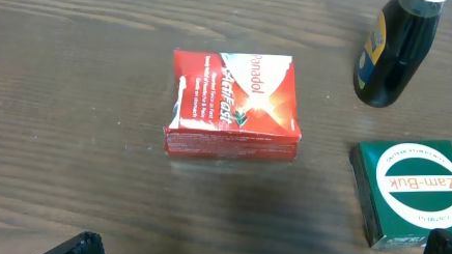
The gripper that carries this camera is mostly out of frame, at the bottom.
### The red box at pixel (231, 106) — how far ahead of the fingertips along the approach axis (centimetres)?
12.8

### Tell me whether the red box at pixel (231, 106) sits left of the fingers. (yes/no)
yes

